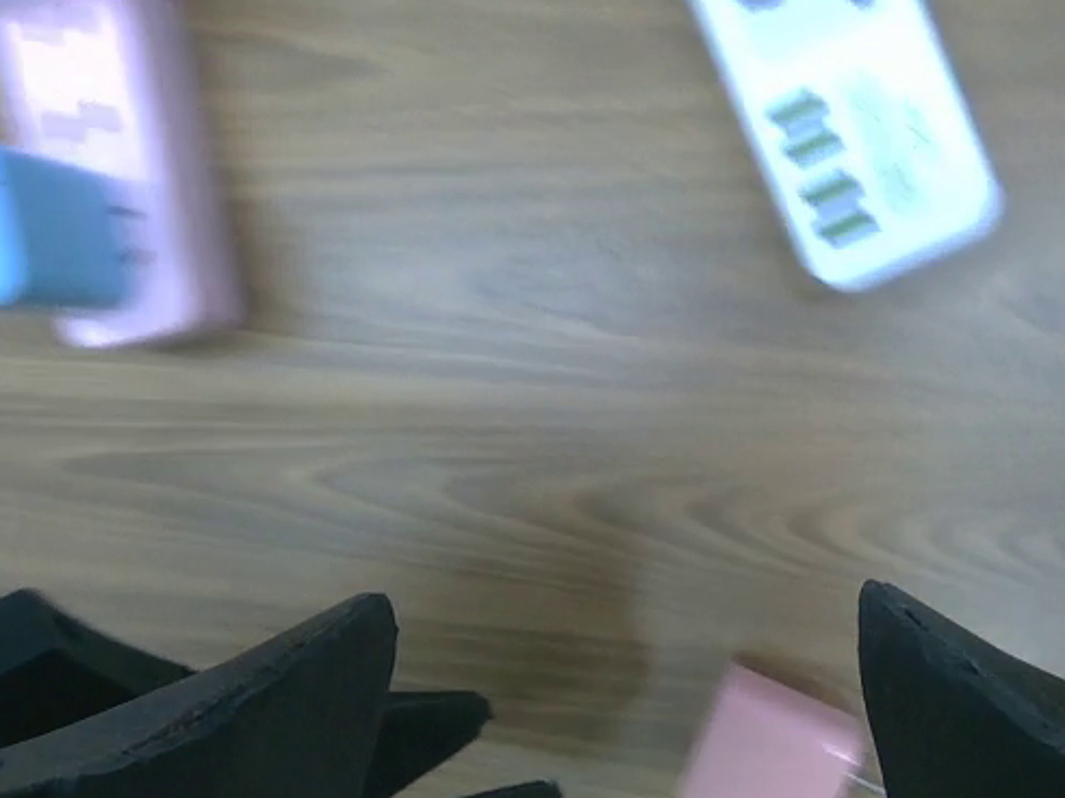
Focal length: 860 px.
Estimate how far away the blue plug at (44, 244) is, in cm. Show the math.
Real span ≈ 4.0 cm
Endpoints: (44, 159), (44, 306)
Span in pixels = 306 - 159 = 147 px
Distance from the camera = focal length × real span / span in pixels = 860 × 4.0 / 147 = 23.4 cm
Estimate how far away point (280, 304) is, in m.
0.276
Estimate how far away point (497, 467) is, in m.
0.271
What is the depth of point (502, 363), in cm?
26.6
